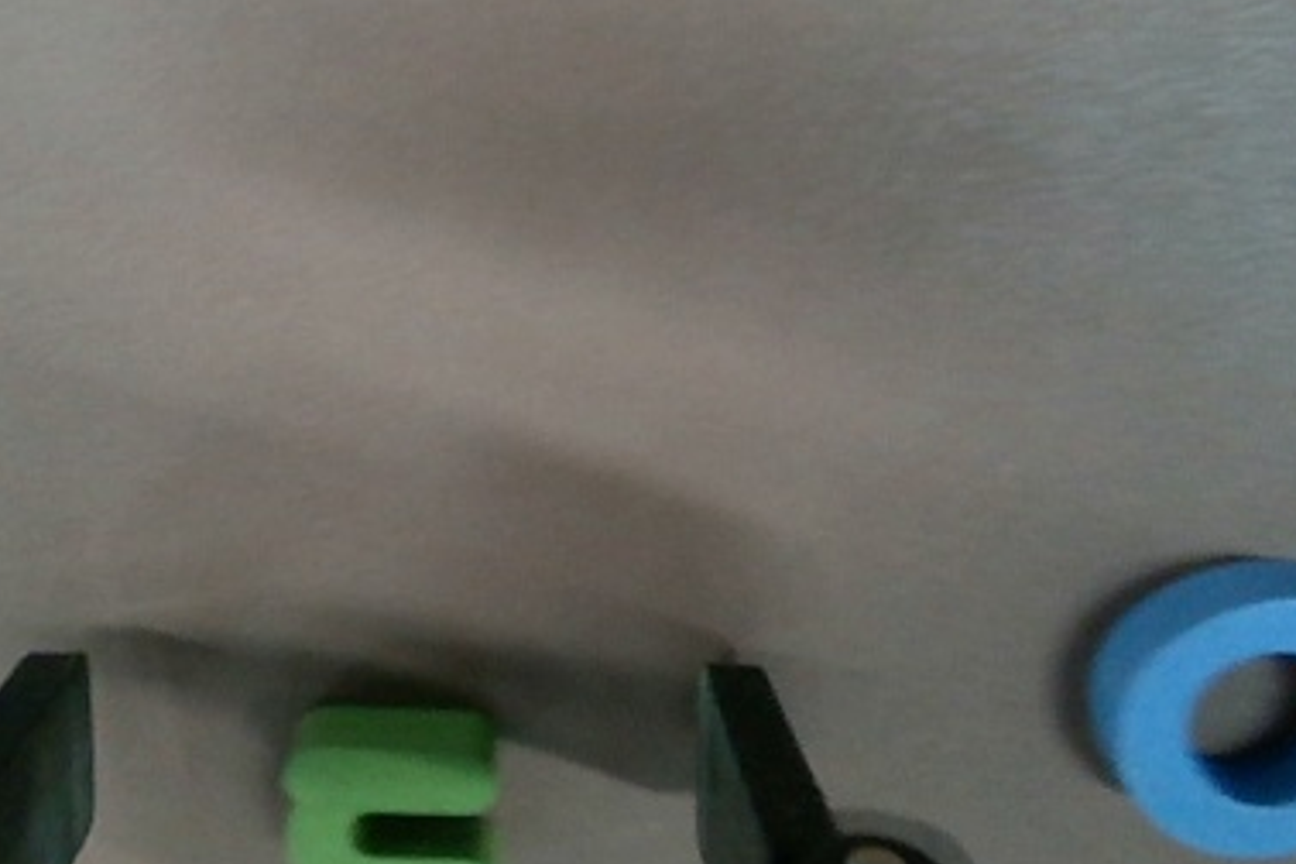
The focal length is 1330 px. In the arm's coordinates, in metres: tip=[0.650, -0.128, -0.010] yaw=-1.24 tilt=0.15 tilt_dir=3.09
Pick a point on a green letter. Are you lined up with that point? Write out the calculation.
Green letter: at (392, 810)
Where the gripper would land: (393, 750)
Gap right in the image ~ 0.002 m
Gap up in the image ~ 0.002 m
Image right, in the arm's axes = (cos(yaw), sin(yaw)) = (cos(-1.24), sin(-1.24)) = (0.325, -0.946)
Image up, in the arm's axes = (-sin(yaw), cos(yaw)) = (0.946, 0.325)
Move = gap right * image right + gap up * image up = 0.002 * (0.325, -0.946) + 0.002 * (0.946, 0.325) = (0.003, -0.001) m
New position = tip + move = (0.650, -0.128) + (0.003, -0.001) = (0.653, -0.129) m
Distance to move = sqrt(0.003**2 + (-0.001)**2) = 0.003 m
Lined up (within 0.02 m)? 0.003 < 0.02, so yes
